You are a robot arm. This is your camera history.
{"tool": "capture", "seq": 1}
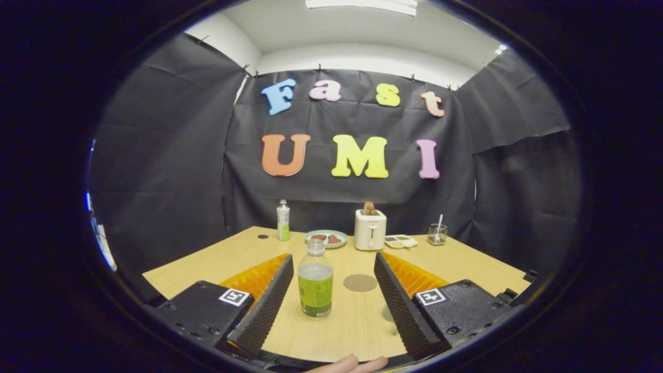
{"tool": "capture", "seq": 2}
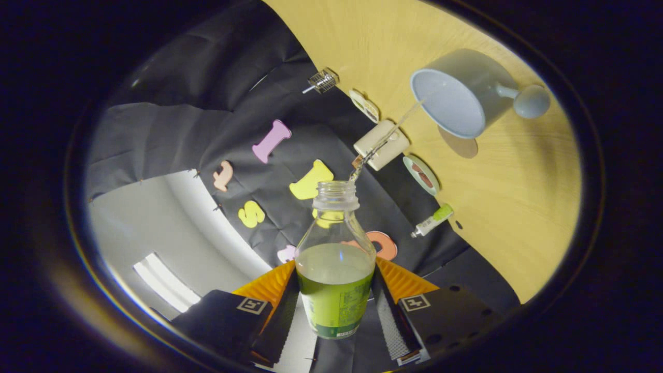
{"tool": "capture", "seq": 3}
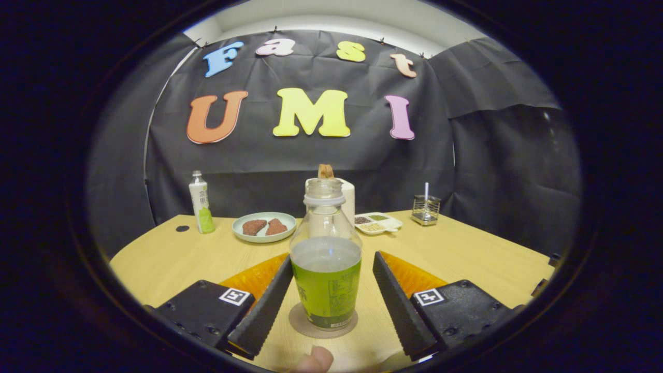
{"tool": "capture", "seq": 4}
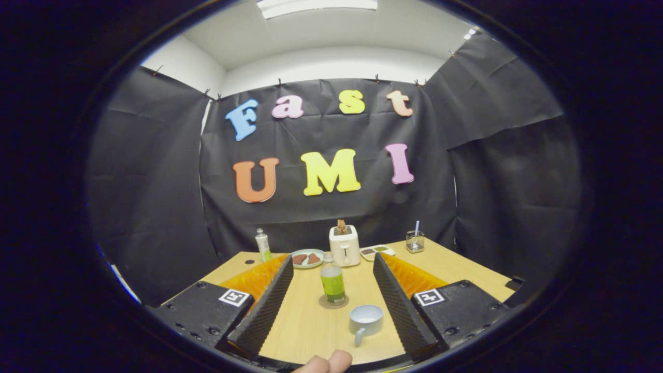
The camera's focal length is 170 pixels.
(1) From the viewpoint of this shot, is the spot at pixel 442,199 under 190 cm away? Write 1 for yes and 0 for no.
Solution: 1
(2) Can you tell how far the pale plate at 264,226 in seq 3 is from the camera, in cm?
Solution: 46.0 cm.
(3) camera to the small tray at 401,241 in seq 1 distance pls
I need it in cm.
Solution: 69.9 cm.
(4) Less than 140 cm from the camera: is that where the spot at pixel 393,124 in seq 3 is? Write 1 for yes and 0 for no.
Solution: 1
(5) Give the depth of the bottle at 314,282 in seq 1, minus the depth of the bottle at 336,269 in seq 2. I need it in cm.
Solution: 10.6 cm.
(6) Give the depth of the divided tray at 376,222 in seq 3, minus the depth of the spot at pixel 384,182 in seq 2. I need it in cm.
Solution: -29.2 cm.
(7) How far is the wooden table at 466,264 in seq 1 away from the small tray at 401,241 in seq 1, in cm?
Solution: 34.8 cm.
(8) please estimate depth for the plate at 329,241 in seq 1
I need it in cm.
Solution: 68.7 cm.
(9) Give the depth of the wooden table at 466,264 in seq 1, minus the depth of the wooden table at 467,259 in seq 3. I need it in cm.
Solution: 14.9 cm.
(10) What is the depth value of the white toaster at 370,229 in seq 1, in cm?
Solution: 63.2 cm.
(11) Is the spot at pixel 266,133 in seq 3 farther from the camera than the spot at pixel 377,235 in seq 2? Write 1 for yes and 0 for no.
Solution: 0
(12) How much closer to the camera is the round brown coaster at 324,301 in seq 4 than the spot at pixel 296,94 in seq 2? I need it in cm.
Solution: 39.6 cm.
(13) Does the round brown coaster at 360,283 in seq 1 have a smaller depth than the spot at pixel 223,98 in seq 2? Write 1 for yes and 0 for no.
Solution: 1
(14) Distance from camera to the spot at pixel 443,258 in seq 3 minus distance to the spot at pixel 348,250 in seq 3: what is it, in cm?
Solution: 16.6 cm.
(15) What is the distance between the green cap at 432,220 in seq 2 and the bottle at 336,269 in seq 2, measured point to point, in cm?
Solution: 63.5 cm.
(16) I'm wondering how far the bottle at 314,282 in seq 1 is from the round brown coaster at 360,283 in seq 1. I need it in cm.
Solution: 25.2 cm.
